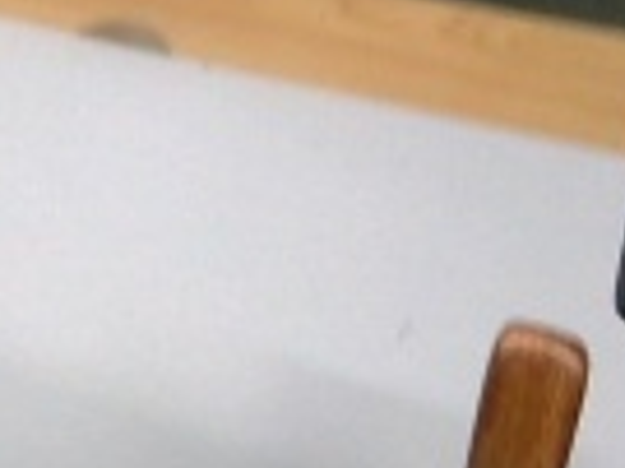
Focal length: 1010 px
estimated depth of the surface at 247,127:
15.0 in
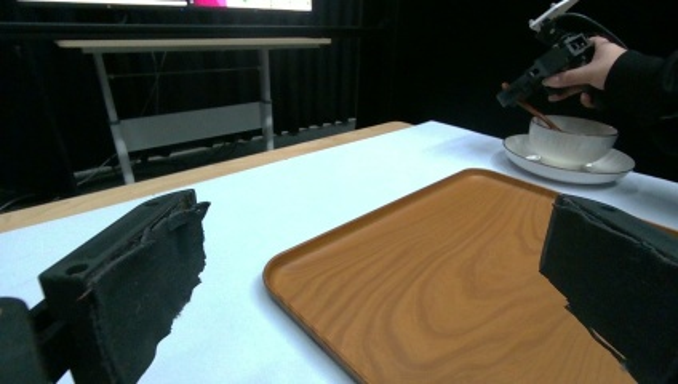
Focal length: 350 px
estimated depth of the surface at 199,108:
88.7 in
